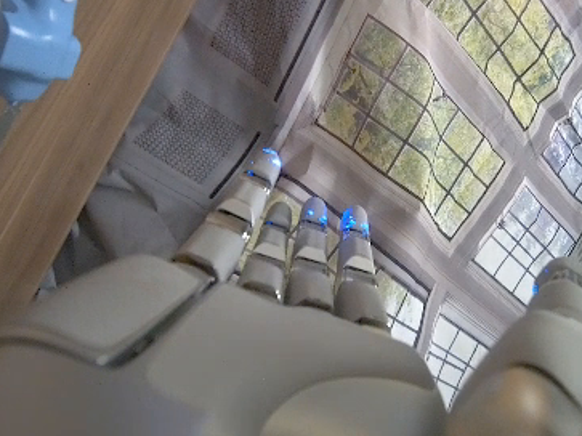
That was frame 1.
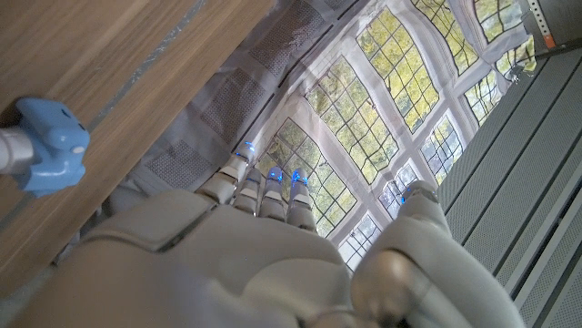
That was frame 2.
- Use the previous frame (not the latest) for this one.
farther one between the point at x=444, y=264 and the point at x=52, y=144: The point at x=444, y=264.
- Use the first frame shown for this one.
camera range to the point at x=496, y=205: 61 cm.
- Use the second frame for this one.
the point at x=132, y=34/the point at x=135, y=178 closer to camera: The point at x=132, y=34.
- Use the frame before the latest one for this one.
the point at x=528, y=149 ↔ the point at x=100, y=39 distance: 65 cm.
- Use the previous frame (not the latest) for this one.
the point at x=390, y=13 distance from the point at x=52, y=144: 44 cm.
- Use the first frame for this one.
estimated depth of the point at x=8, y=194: 38 cm.
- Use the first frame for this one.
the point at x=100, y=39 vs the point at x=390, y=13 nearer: The point at x=100, y=39.
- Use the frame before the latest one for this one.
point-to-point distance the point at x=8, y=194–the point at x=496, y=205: 68 cm.
